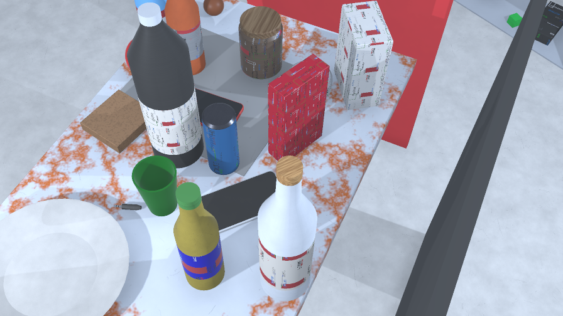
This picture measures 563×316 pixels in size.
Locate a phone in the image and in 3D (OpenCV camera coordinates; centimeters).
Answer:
(239, 200), at (-6.8, 7.1, 97.8)

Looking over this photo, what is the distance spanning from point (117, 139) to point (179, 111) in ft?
0.592

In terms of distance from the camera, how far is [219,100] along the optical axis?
3.609 feet

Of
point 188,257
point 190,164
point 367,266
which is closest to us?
point 188,257

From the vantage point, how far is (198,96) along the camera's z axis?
1.104 metres

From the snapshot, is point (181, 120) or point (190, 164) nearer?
point (181, 120)

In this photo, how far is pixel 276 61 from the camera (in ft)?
3.652

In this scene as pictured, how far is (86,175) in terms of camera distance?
3.322ft

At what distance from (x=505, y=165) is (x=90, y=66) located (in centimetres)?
138.2

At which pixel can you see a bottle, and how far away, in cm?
(286, 234), 72.8 cm

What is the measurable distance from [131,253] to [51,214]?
0.148 meters

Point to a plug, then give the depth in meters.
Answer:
[129,207], 0.968 meters

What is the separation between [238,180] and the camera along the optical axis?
1.011 metres

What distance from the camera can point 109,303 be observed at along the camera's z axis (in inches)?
33.82

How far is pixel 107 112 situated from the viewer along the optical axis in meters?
1.062

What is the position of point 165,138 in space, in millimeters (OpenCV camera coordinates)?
(-185, -31, 952)

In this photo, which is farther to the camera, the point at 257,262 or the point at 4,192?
the point at 4,192

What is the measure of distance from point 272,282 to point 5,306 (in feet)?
1.288

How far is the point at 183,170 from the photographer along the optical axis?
3.348 feet

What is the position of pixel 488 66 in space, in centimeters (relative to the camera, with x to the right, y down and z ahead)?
(70.9, -31.5, 204.4)
